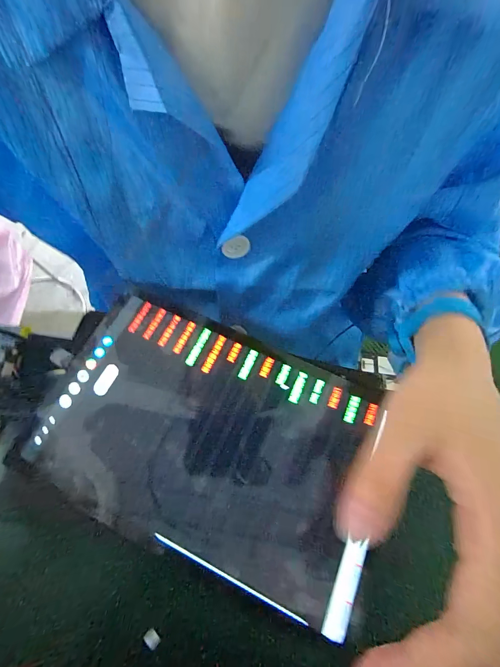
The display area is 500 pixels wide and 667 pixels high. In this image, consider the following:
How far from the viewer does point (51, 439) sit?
0.646 ft

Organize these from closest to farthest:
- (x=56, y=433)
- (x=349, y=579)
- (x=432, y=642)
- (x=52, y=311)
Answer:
(x=432, y=642), (x=349, y=579), (x=56, y=433), (x=52, y=311)

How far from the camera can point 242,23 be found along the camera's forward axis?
111 millimetres

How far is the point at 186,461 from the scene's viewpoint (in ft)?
0.65

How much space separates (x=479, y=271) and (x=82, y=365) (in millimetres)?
283

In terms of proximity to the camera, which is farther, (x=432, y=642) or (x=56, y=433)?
(x=56, y=433)

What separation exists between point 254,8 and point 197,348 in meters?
0.18

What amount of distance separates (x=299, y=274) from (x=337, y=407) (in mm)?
101

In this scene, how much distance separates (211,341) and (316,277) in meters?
0.09

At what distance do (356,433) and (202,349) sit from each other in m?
0.13

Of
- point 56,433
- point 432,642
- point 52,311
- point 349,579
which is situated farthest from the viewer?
point 52,311

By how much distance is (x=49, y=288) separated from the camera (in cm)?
106.6

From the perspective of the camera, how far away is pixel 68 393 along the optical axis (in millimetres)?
210

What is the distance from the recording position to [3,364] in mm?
242

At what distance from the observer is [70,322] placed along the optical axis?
3.570 ft

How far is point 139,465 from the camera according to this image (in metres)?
0.20

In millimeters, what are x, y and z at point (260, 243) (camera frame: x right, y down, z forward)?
(7, -63, 202)

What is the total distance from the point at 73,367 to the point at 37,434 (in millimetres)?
49

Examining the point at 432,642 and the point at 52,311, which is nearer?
the point at 432,642

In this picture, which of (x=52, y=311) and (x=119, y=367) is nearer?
(x=119, y=367)

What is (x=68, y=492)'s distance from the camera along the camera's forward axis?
191 mm

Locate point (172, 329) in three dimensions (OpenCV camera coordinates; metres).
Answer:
(-0.062, -0.003, 0.230)

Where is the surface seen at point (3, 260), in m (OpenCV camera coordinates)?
(-0.641, -0.189, 0.755)
